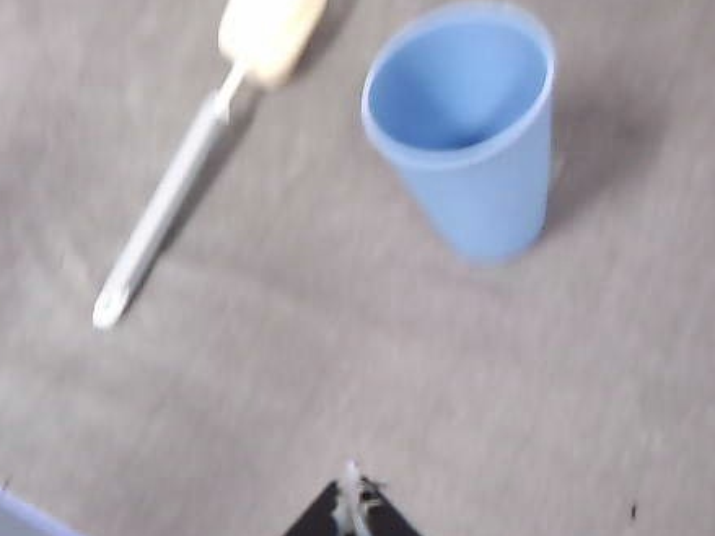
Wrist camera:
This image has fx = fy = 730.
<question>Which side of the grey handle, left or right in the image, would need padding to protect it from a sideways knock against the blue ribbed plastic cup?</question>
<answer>right</answer>
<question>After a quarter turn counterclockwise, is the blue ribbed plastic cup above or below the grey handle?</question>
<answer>above</answer>
